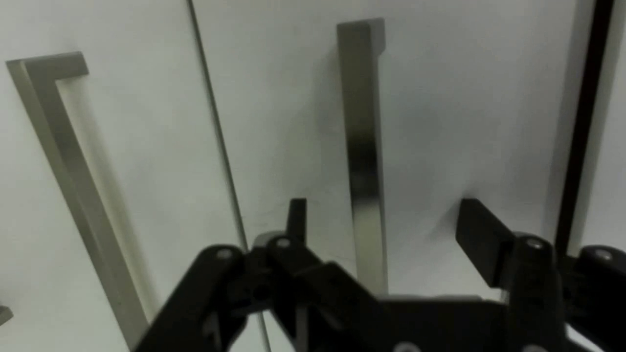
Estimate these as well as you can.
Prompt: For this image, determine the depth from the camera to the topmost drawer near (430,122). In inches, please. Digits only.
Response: 5.9

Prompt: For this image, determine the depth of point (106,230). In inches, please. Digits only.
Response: 8.5

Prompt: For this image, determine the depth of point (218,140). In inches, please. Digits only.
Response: 7.6

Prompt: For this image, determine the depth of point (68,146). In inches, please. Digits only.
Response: 7.6

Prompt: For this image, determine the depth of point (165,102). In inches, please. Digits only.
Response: 7.6

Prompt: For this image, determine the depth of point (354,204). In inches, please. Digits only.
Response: 5.9

